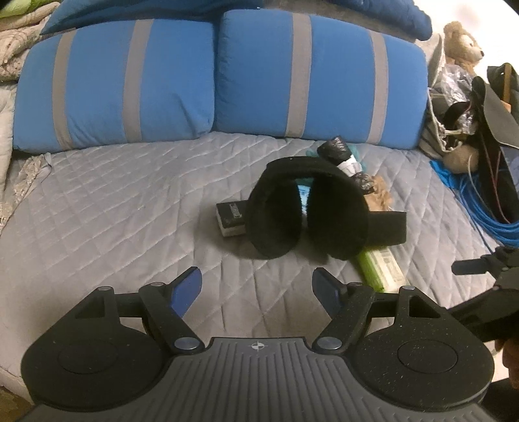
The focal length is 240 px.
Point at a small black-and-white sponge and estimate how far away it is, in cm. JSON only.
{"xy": [232, 219], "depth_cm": 31.3}
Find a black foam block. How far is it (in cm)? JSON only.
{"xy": [388, 229], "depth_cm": 27.8}
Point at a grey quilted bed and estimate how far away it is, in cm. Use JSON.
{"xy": [114, 211], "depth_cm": 33.7}
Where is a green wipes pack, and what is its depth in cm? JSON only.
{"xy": [381, 268], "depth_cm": 26.6}
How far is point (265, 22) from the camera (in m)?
0.407
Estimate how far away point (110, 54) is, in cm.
36.9
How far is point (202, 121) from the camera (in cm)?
49.8
